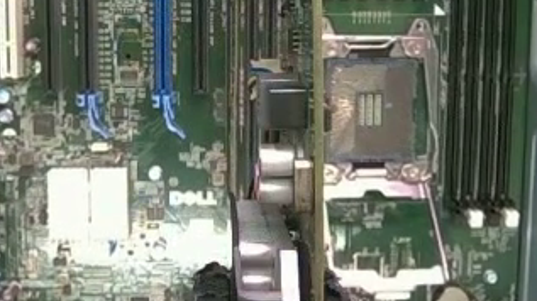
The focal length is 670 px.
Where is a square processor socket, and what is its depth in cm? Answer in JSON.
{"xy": [371, 90], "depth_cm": 37.3}
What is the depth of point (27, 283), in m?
0.377
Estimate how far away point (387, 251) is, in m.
0.384
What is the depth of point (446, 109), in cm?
37.7
